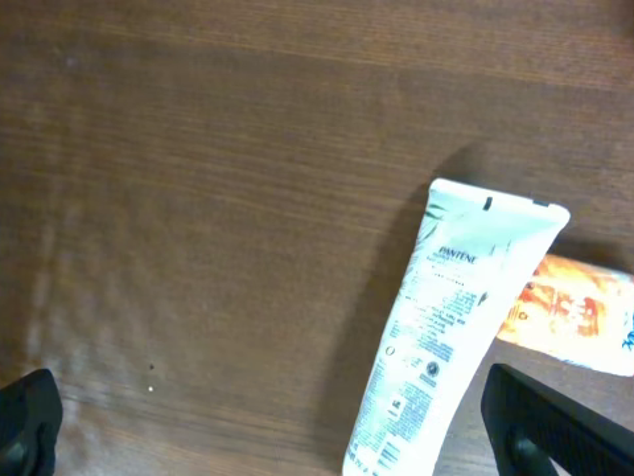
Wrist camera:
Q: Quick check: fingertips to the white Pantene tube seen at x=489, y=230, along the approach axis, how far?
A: 5.4 in
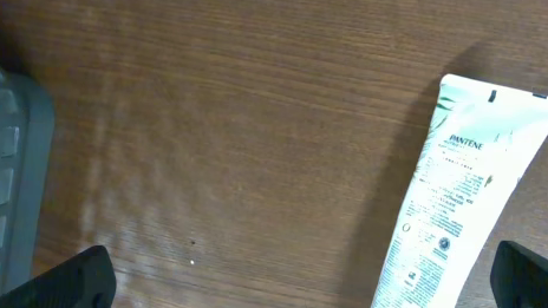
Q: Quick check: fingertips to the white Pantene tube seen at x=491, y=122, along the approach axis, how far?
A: 5.5 in
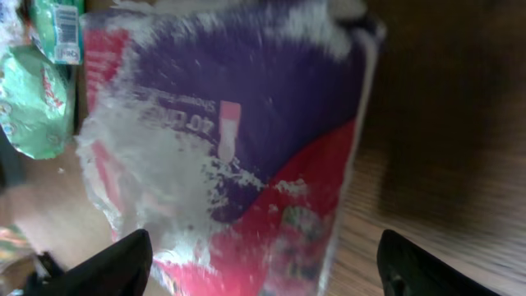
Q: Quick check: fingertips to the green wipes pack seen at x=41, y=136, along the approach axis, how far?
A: 6.9 in
